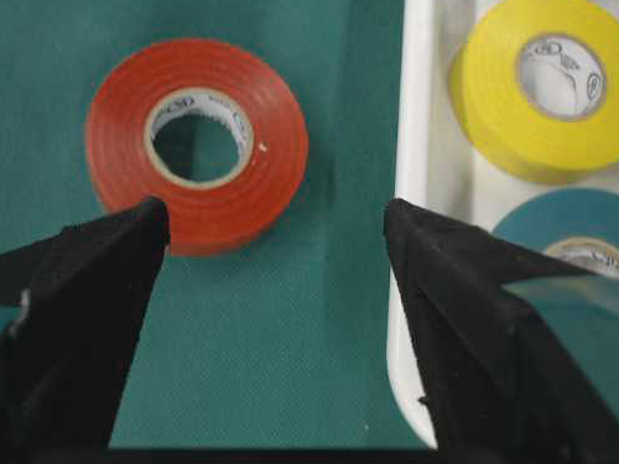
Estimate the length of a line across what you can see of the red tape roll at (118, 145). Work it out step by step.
Physical span ≈ 7.4 cm
Opposite edges: (104, 81), (289, 203)
Span in pixels = sqrt((289 - 104)^2 + (203 - 81)^2) = 222 px
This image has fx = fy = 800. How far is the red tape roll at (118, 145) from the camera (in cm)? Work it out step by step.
Distance from the camera = focal length * physical span / span in pixels = 800 * 7.4 / 222 = 26.7 cm
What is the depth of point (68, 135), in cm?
28.0
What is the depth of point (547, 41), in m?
0.31
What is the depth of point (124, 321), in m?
0.13
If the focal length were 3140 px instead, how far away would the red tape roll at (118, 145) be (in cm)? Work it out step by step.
Distance from the camera = focal length * physical span / span in pixels = 3140 * 7.4 / 222 = 104.7 cm
